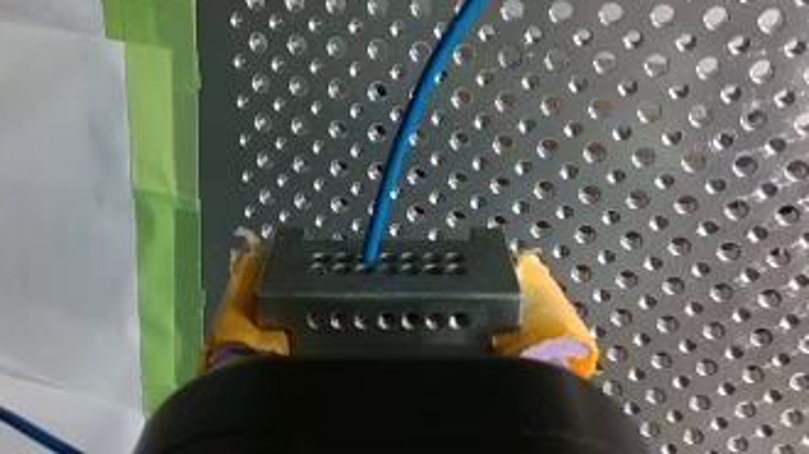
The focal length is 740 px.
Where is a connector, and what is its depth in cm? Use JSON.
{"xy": [391, 288], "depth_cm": 12.5}
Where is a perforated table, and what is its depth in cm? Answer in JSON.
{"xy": [712, 173], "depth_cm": 31.6}
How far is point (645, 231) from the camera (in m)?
0.333
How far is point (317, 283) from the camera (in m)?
0.127
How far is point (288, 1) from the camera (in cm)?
34.3
